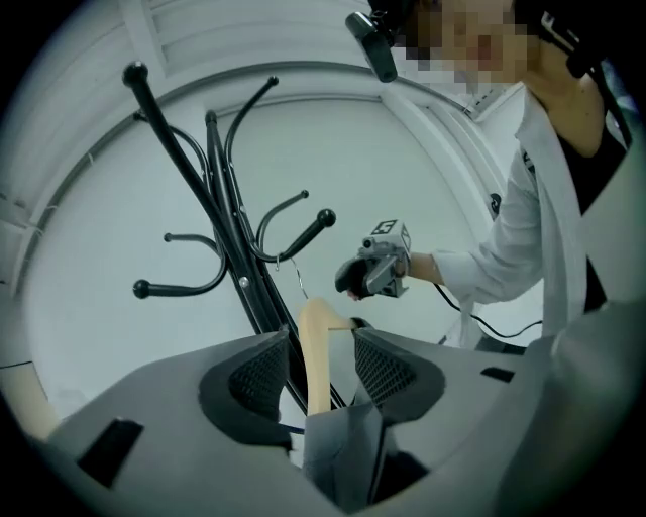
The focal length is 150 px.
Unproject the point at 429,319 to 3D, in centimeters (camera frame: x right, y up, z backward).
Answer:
(64.3, -36.9, -77.7)

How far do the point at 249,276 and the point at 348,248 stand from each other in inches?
23.53

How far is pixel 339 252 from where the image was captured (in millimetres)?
715

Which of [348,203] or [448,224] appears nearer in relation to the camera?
[348,203]

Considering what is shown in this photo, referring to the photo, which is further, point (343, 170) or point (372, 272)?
point (343, 170)

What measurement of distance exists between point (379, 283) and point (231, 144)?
0.35 m

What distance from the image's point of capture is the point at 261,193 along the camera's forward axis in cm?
67.7

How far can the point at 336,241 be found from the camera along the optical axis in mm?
719

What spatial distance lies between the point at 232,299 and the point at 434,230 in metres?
1.17

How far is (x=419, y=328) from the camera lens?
0.76 meters

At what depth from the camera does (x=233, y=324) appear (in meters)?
0.40

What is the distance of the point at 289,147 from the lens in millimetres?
744

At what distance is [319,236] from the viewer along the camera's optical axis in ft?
2.31

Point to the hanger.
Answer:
[315,334]

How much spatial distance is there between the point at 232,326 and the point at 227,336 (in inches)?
1.51

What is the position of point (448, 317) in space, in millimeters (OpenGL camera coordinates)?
(845, -398, -819)

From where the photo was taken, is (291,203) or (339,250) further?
(339,250)

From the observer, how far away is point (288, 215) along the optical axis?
0.69 metres
